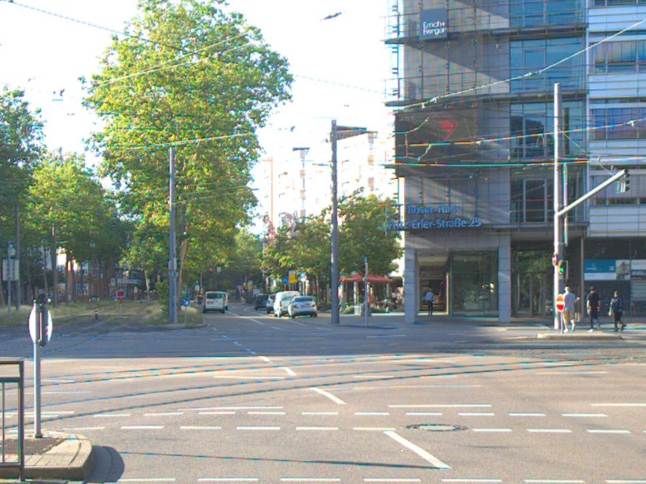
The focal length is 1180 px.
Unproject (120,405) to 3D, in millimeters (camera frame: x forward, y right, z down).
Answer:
(17318, -2988, 2307)

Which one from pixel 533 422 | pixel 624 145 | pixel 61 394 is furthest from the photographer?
pixel 624 145

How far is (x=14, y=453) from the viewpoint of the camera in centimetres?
1068

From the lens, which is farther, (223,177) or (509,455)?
(223,177)

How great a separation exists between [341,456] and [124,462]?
2.11 m

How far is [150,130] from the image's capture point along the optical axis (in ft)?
235

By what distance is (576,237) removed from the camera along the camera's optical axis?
2554 inches

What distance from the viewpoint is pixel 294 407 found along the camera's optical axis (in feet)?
54.1

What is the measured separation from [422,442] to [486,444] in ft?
2.27

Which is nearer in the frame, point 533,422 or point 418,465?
point 418,465

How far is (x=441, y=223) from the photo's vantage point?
62870mm

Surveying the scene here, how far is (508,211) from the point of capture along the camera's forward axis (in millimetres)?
63323

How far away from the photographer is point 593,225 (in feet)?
200

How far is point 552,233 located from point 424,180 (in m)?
7.44

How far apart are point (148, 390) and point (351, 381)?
3.88 metres

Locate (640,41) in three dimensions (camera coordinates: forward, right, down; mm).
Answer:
(61070, 16167, -9693)

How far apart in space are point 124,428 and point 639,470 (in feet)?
20.1

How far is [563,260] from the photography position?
192 feet

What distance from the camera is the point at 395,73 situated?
2541 inches

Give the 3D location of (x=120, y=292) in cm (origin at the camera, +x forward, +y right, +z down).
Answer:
(7895, -1365, 323)

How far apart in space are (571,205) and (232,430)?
45.0 metres

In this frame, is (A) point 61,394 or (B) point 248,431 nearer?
(B) point 248,431

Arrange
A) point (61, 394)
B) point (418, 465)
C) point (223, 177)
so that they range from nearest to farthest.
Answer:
point (418, 465) → point (61, 394) → point (223, 177)
